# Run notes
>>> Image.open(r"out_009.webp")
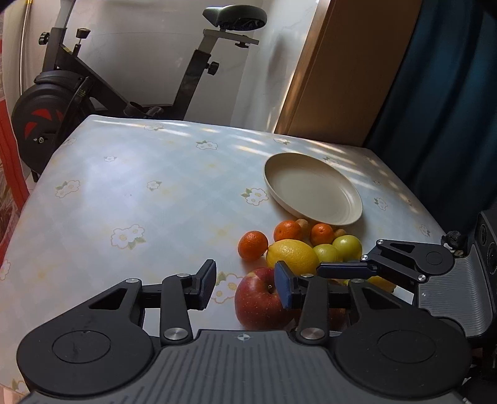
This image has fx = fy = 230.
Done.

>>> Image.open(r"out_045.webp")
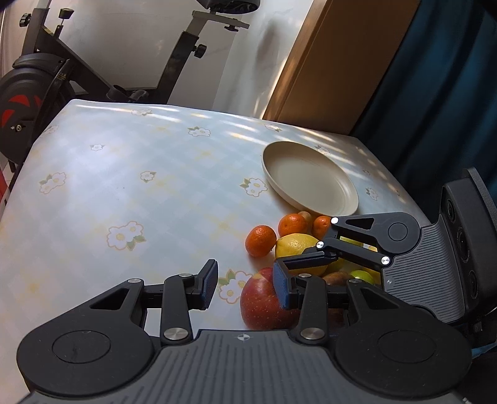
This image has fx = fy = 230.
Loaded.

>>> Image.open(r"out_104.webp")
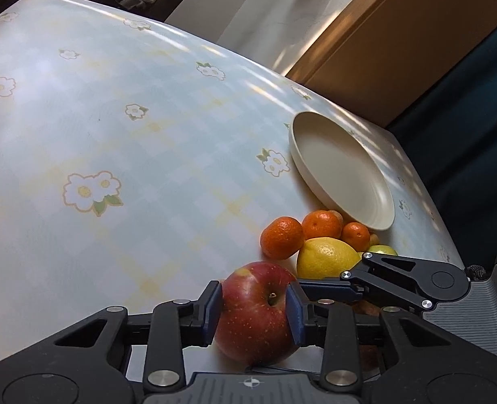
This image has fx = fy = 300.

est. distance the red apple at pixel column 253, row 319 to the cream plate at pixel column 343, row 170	0.336 meters
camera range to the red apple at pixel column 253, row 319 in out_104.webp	0.146 meters
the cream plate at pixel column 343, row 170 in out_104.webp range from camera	0.432 meters
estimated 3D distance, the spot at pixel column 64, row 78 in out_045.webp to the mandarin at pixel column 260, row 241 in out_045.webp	0.828 meters
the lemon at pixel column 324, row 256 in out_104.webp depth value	0.232 meters
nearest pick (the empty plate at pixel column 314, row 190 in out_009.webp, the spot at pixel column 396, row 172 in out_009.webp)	The empty plate at pixel column 314, row 190 in out_009.webp
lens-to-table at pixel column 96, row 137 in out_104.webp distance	0.226 meters
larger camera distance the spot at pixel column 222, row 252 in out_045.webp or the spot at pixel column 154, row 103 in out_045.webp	The spot at pixel column 154, row 103 in out_045.webp
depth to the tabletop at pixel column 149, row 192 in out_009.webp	0.328 meters
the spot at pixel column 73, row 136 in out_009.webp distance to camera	0.389 meters
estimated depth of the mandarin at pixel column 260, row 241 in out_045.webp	0.256 meters
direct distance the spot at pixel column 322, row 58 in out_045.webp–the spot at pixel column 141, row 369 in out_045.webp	0.675 meters
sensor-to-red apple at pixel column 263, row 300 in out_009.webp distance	0.186 meters
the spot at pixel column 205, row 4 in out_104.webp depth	0.927 meters
